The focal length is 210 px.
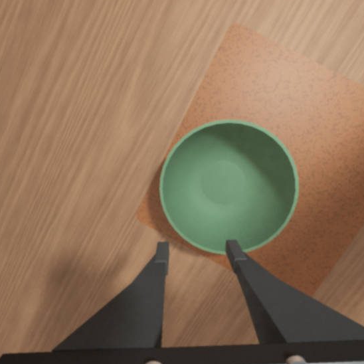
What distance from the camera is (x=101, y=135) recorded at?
0.258 m

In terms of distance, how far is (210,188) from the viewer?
248mm

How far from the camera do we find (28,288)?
30.1 cm

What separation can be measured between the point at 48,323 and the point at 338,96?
1.556 ft

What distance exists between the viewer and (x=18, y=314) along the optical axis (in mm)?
310

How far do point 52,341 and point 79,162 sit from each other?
26.9 cm

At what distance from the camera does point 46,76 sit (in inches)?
10.02

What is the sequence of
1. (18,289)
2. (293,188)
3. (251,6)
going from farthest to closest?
(18,289)
(251,6)
(293,188)

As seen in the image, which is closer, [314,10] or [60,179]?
[314,10]

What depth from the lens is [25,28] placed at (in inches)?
9.81

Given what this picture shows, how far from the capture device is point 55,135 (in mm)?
264

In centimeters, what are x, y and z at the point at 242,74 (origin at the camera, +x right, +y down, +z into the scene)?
(6.6, -11.9, 23.0)

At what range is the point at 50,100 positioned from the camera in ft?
0.847

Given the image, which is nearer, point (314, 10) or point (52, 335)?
point (314, 10)

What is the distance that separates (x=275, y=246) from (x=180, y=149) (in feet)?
0.540

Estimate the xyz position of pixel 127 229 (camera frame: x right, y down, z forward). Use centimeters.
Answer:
(-7.1, 6.2, 27.2)

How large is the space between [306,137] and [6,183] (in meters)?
0.379
